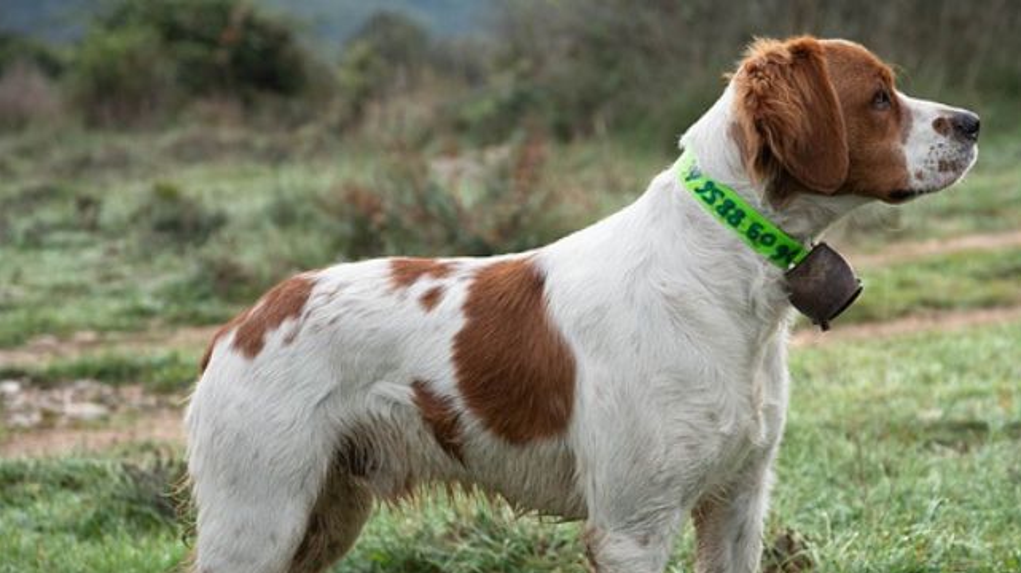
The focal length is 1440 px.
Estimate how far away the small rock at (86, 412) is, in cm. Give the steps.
Endpoints: (63, 411), (110, 411)
Physical size ≈ 24.9 cm
Size in the image = 110 - 63 = 47 px
Distance from the camera = focal length * physical size / size in the image = 1440 * 24.9 / 47 = 762.9 cm
